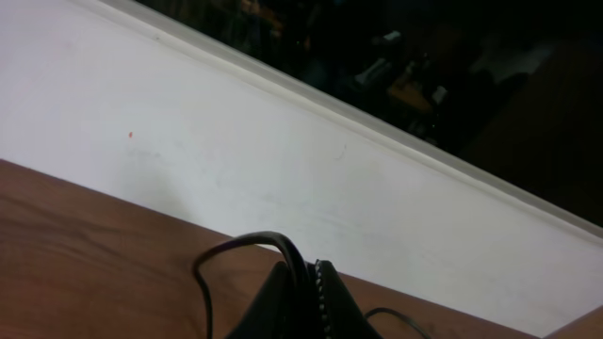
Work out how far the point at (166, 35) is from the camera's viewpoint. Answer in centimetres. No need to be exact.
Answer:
about 47 centimeters
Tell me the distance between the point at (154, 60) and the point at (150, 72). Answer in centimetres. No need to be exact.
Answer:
about 2 centimeters
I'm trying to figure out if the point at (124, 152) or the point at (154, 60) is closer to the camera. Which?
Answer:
the point at (154, 60)
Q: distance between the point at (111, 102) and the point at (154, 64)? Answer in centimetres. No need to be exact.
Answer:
about 11 centimeters
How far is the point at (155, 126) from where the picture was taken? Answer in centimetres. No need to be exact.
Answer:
about 55 centimeters
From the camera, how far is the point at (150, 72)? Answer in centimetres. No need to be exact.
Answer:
about 50 centimeters
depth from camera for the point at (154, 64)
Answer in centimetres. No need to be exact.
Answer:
about 49 centimeters
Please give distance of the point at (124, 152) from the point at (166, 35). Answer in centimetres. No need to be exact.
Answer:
about 24 centimeters
